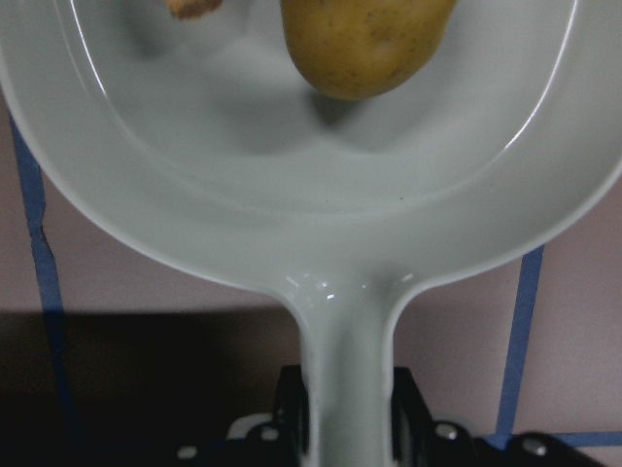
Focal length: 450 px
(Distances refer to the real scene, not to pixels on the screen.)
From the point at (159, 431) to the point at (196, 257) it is 141 mm.
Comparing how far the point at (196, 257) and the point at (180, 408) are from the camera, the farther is the point at (180, 408).
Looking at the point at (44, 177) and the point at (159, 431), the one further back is the point at (159, 431).
